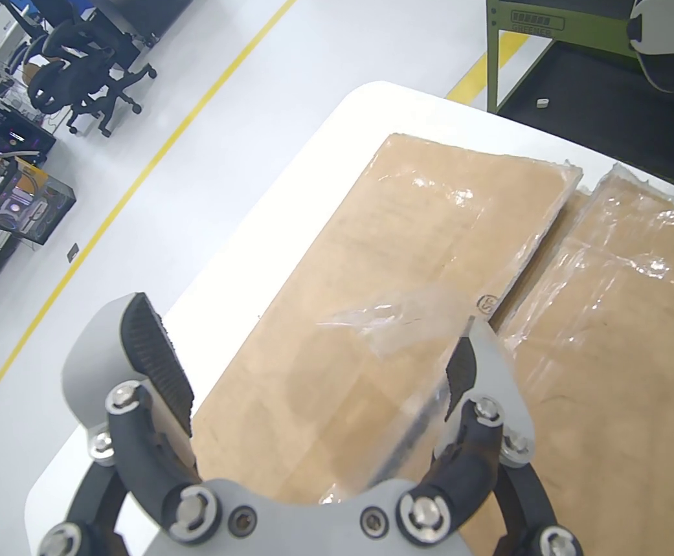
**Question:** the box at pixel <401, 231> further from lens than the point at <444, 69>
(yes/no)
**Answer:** no

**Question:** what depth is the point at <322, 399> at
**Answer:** 16.8 cm

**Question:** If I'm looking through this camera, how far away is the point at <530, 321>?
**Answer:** 14.7 cm

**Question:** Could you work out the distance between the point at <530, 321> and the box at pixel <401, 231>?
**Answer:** 8.2 cm

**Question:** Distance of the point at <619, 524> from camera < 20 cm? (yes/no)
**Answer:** yes

